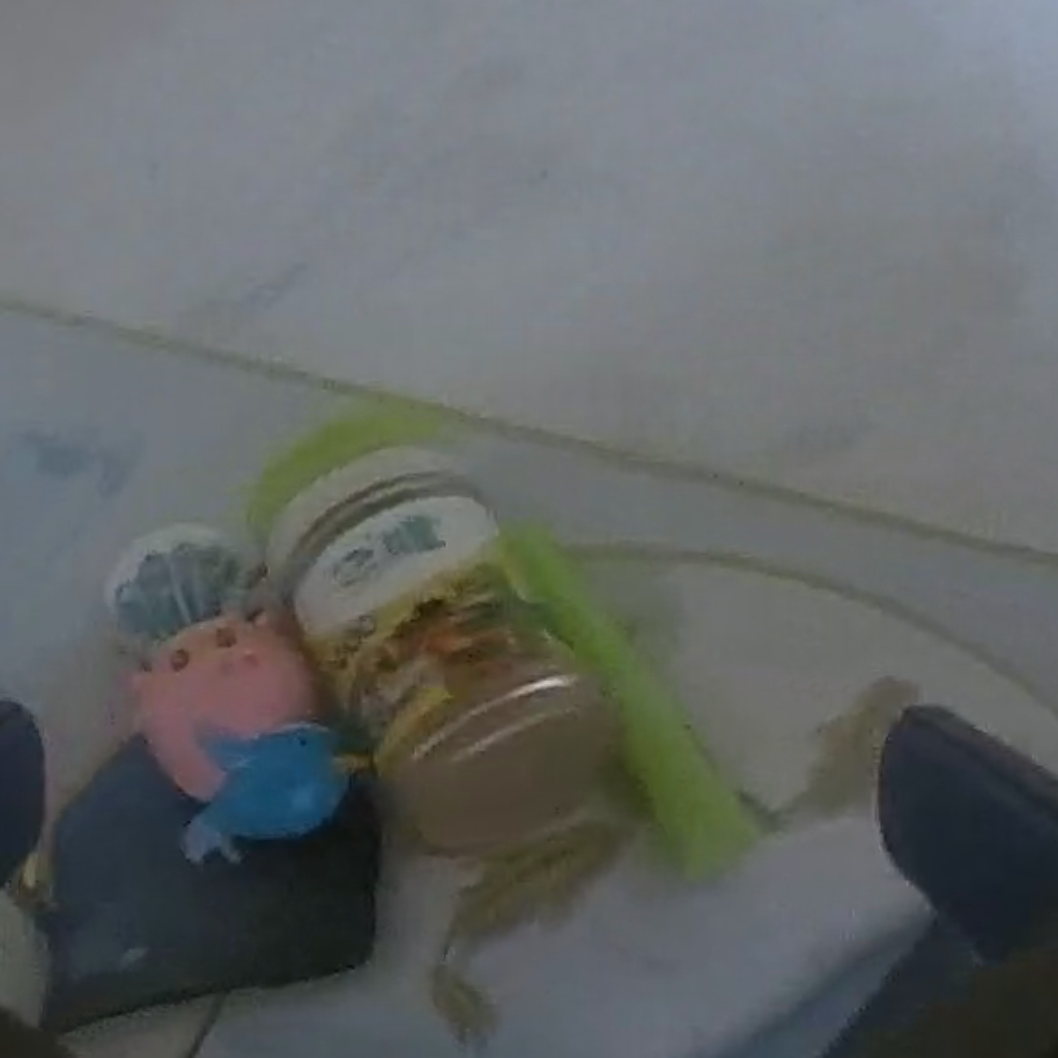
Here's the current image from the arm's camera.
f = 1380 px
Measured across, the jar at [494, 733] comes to 39 mm.
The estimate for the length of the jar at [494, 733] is 79 mm.
